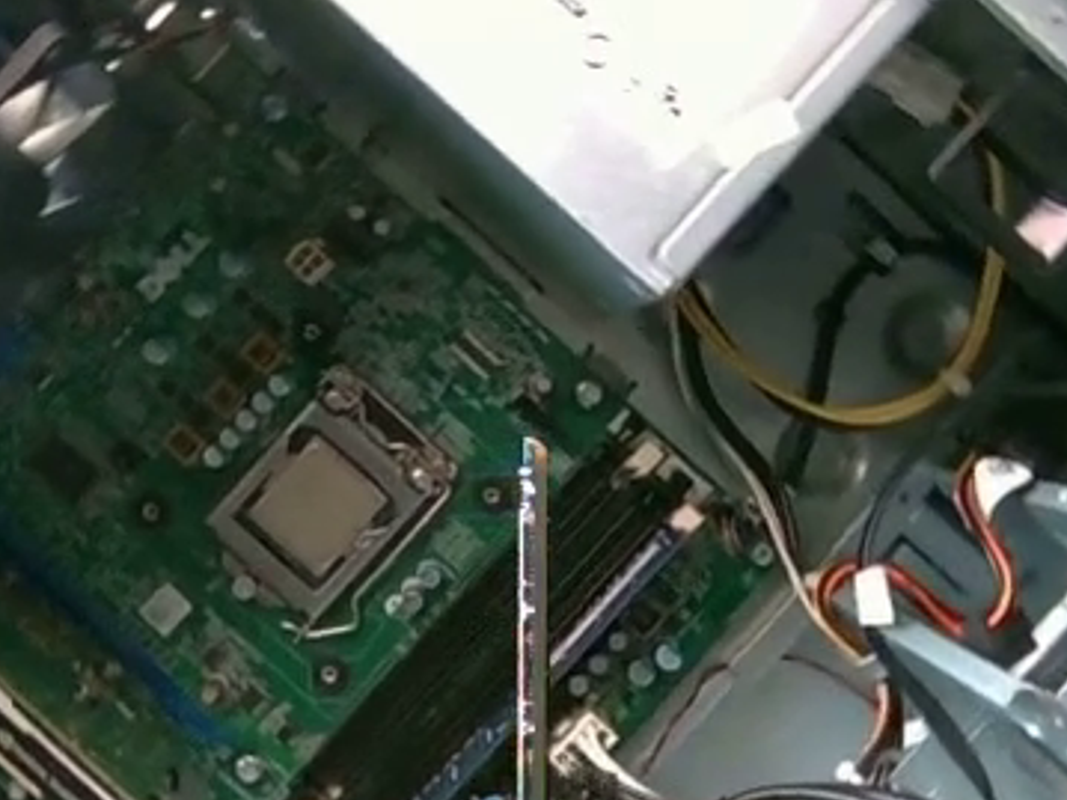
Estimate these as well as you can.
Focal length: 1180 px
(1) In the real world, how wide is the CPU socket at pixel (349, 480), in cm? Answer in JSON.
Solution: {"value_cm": 6.6}
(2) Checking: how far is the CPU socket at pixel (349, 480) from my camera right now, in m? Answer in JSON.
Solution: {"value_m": 0.360}
